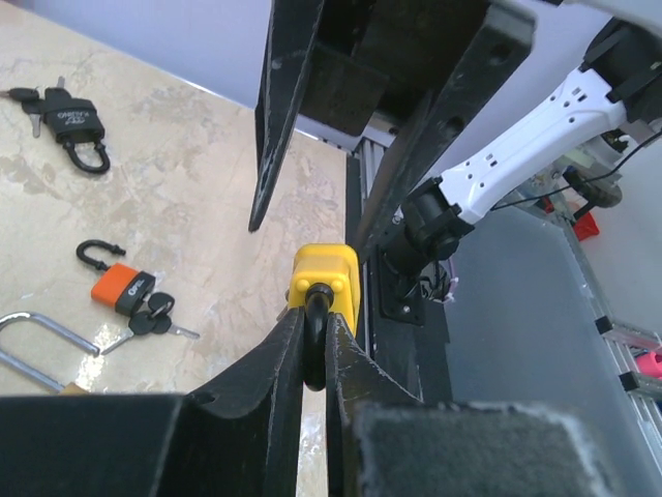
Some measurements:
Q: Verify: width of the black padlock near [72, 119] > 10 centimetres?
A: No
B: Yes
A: A
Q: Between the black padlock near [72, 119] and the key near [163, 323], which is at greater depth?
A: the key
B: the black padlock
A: B
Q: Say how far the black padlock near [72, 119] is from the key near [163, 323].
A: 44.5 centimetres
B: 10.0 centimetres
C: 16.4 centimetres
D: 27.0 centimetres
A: D
